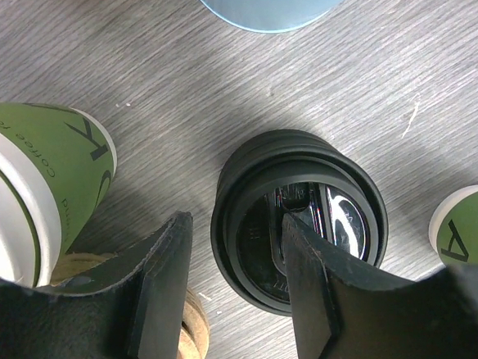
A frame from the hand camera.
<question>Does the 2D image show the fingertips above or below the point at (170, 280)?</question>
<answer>above</answer>
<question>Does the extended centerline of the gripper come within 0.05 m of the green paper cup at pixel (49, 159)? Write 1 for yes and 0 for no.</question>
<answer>0</answer>
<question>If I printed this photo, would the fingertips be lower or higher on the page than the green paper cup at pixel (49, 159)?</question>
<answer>lower</answer>
